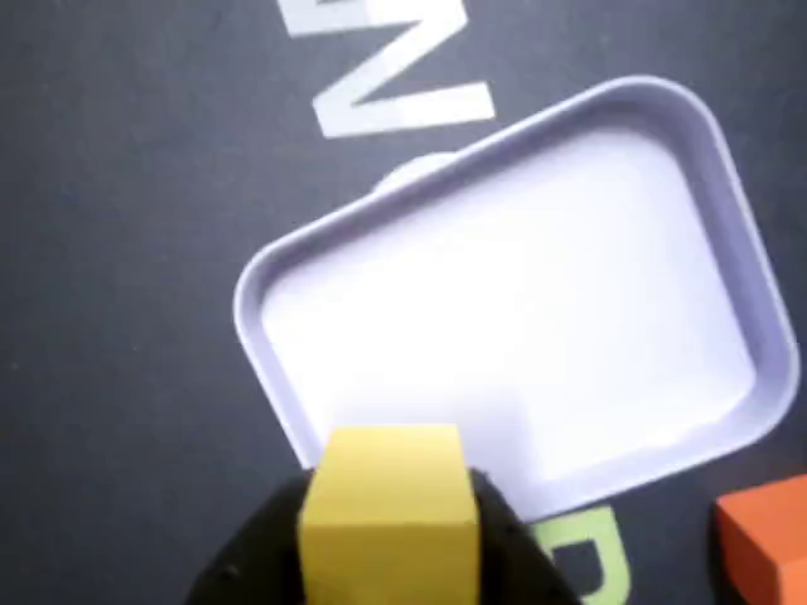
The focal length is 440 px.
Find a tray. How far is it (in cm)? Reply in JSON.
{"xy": [561, 295], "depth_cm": 10.6}
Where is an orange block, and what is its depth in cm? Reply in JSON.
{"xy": [763, 519], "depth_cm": 10.2}
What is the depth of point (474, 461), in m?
0.11
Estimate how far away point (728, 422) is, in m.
0.10
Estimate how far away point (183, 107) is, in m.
0.10
